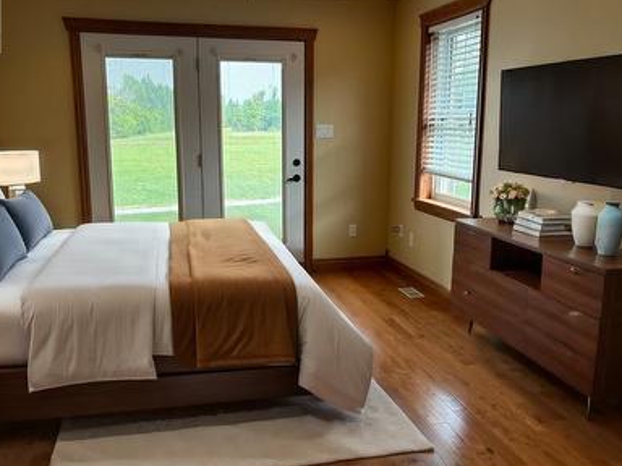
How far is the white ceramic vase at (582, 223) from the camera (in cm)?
292.7
